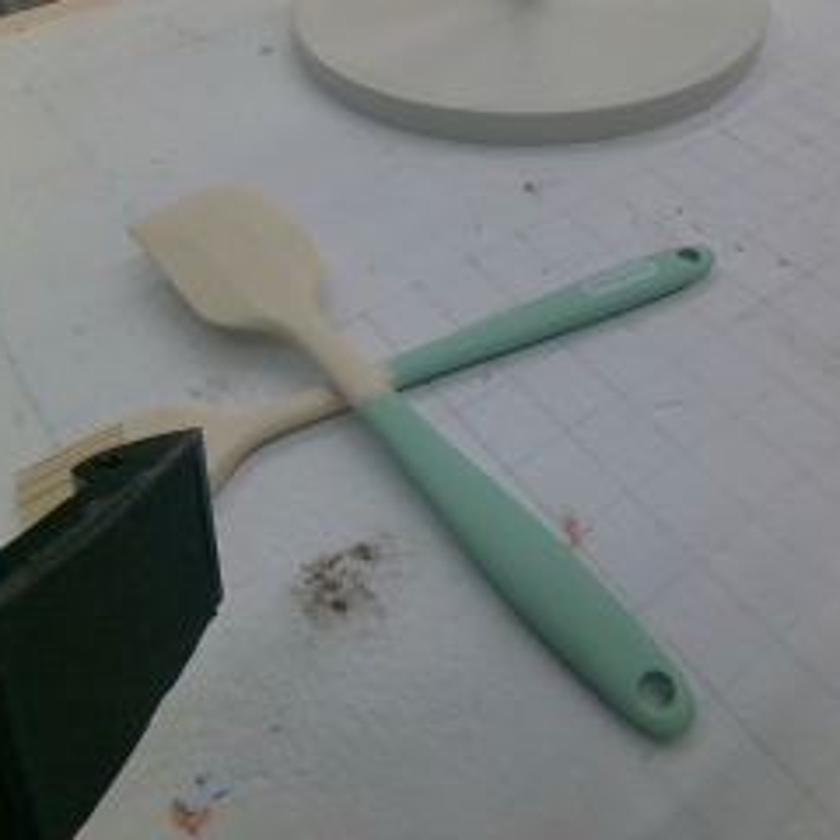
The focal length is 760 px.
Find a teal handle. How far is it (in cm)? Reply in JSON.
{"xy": [565, 603], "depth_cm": 16.1}
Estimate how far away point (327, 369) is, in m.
0.20
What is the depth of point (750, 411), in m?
0.20
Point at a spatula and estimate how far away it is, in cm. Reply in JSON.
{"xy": [236, 253], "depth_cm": 22.1}
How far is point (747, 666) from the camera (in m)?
0.16
